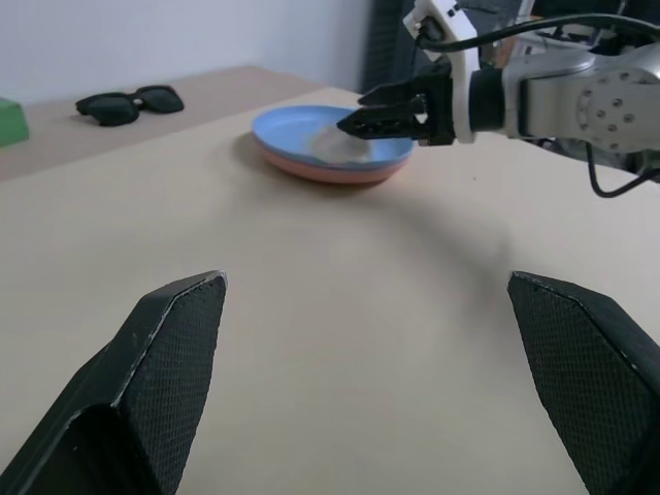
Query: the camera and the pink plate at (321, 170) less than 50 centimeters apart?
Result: yes
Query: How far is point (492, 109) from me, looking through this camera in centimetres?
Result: Its depth is about 31.4 centimeters.
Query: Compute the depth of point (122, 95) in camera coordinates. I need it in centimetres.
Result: About 54.4 centimeters.
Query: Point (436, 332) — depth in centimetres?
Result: Estimated at 27.3 centimeters.
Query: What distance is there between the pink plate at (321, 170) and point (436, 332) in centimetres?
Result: Approximately 20.9 centimeters.
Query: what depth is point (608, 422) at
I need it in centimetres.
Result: It's about 6.5 centimeters away.
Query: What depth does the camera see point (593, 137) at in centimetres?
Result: Looks like 28.3 centimeters.
